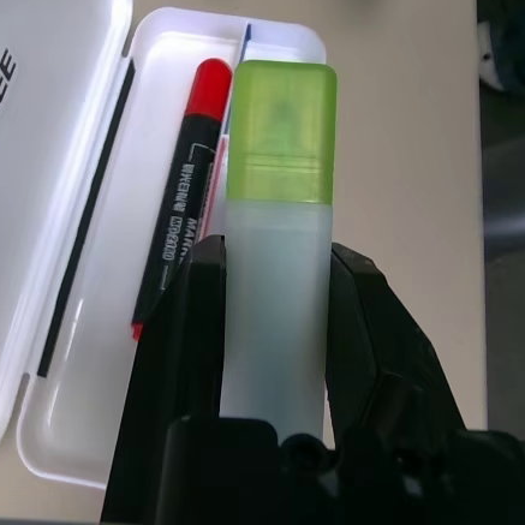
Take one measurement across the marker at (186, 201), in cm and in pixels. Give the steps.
Physical span ~ 1.6 cm
Edge pixels: (164, 196), (202, 205)
Span in pixels = sqrt((202 - 164)**2 + (205 - 196)**2) = 39 px
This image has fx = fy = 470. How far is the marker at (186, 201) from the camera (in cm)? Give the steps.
Depth = focal length * physical span / span in pixels = 470 * 1.6 / 39 = 19.3 cm
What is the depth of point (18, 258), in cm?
16.5
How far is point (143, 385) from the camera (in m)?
0.074
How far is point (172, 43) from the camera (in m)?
0.221
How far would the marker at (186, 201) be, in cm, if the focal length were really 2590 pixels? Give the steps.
Depth = focal length * physical span / span in pixels = 2590 * 1.6 / 39 = 106.3 cm
